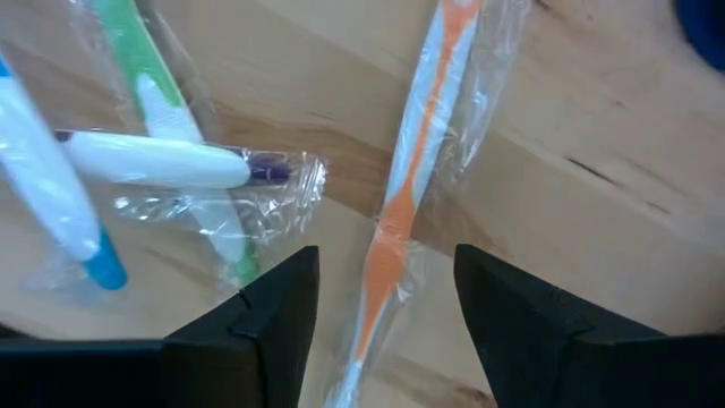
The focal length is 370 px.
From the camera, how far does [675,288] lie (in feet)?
0.434

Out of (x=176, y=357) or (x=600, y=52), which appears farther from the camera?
(x=600, y=52)

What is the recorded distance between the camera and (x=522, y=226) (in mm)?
126

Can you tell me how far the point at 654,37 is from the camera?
0.111 meters

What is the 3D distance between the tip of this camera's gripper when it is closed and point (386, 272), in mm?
21

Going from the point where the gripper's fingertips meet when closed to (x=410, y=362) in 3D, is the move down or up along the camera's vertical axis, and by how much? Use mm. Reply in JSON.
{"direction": "down", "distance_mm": 42}

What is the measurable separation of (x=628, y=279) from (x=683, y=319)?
1.13 inches

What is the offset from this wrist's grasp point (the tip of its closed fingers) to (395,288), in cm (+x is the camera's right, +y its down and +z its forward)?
(0.2, 1.2, 2.2)

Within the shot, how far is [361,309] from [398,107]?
72 millimetres

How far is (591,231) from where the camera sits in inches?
4.99

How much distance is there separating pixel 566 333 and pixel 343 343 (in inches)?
3.63

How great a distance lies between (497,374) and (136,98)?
0.408ft

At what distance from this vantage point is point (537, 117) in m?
0.117

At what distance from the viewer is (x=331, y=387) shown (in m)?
0.143

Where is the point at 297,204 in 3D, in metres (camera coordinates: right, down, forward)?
(-0.021, 0.001, 0.122)

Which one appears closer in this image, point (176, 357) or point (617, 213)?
point (176, 357)

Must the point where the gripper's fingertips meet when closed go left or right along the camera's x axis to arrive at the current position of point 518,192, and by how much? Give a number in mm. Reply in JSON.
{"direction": "right", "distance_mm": 42}

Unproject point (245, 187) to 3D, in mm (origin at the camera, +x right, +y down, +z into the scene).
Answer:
(-36, -4, 117)

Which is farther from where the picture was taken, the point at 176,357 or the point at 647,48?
the point at 647,48

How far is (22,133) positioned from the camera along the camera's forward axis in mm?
94

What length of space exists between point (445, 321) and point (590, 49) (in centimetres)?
10.1

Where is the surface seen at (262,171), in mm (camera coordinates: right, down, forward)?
(-29, -9, 109)

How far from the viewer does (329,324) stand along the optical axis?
13.5cm

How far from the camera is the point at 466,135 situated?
0.387 ft

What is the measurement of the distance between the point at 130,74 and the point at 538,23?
12.1cm
